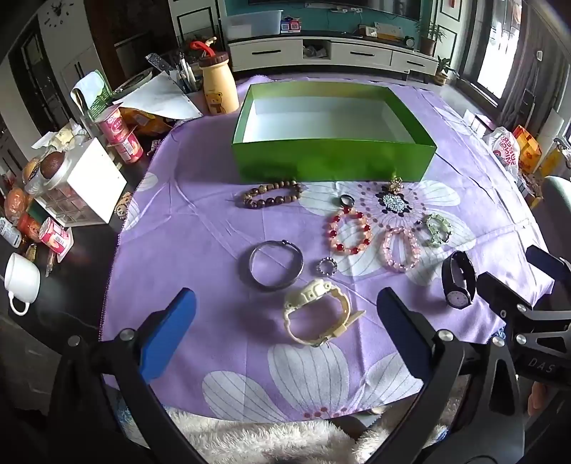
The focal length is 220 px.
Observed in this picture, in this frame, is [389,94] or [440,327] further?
[389,94]

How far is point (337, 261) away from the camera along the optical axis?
0.778 feet

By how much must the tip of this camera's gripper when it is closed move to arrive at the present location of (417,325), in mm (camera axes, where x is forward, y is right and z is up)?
(-59, 54, -6)

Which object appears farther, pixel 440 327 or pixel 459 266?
pixel 459 266

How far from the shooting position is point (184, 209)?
28.5 centimetres

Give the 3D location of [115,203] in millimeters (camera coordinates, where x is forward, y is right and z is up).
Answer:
(305, -305, 40)

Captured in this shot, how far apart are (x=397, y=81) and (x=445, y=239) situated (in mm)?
2121

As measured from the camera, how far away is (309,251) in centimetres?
24.5

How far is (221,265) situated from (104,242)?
0.226 metres

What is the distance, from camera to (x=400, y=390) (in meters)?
0.150

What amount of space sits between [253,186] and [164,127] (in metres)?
0.283

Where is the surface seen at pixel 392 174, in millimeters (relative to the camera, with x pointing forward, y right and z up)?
(282, 153, 75)

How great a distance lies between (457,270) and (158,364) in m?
0.315

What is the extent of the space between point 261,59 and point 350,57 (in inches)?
30.36

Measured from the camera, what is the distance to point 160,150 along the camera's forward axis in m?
0.367

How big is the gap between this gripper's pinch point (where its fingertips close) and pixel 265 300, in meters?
0.098

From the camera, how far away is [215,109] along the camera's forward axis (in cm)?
41.1

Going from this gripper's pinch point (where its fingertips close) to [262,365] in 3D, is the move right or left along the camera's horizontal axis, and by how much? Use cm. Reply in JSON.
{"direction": "left", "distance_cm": 2.2}

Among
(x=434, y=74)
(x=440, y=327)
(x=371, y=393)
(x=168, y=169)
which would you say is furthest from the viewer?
(x=434, y=74)

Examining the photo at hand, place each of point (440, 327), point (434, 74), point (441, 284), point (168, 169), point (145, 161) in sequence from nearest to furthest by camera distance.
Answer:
point (440, 327), point (441, 284), point (168, 169), point (145, 161), point (434, 74)

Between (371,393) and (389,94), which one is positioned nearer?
(371,393)

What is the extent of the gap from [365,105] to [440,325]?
16.07 inches

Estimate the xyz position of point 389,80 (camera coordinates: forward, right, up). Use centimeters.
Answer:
(156.1, 97.6, 137.3)

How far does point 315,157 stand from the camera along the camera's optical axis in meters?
0.261

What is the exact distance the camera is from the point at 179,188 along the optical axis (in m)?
0.305

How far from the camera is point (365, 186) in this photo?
0.293 meters

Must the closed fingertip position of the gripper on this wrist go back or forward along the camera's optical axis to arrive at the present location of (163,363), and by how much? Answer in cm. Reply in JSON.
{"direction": "back", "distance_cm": 6.1}
